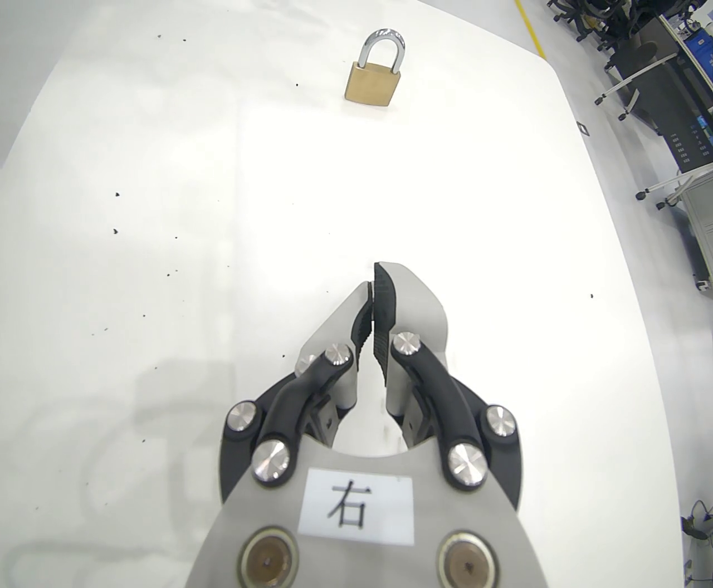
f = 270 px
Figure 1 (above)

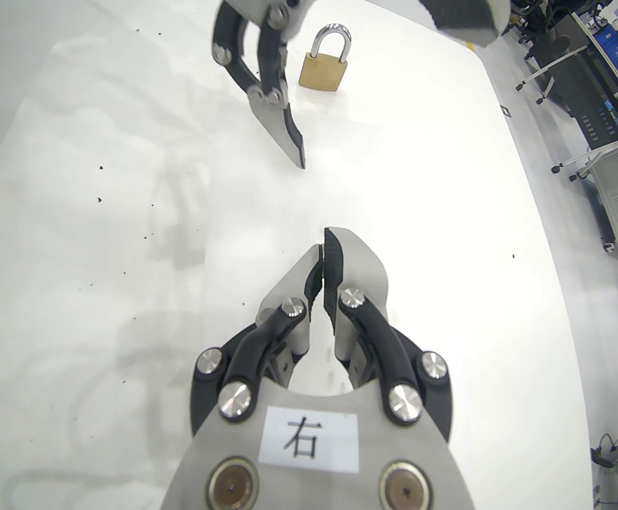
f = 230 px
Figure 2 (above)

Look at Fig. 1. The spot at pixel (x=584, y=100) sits 210.6cm from the camera.
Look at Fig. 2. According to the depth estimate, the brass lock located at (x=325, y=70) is 24.0cm from the camera.
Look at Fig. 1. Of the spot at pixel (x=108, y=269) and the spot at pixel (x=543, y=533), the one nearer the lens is the spot at pixel (x=108, y=269).
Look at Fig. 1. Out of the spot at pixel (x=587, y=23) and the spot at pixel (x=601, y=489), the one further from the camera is the spot at pixel (x=587, y=23).
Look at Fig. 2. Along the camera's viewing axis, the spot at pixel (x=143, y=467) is 11.9cm out.
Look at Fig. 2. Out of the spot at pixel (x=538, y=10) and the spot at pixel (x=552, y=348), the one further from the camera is the spot at pixel (x=538, y=10).
